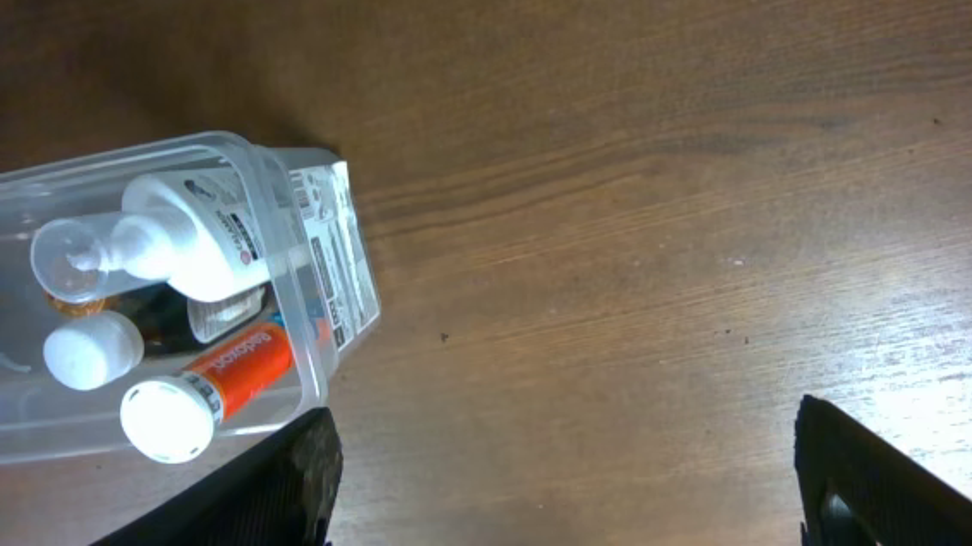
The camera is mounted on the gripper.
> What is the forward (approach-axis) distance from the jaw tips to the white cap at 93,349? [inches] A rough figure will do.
5 in
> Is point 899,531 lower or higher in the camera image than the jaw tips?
Lower
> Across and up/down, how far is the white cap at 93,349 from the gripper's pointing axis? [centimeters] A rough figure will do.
Left 19 cm, down 7 cm
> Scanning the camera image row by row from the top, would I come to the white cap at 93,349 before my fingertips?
Yes
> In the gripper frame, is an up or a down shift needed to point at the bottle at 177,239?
Down
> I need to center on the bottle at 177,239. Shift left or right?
Left
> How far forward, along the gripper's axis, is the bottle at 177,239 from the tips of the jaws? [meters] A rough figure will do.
0.13 m
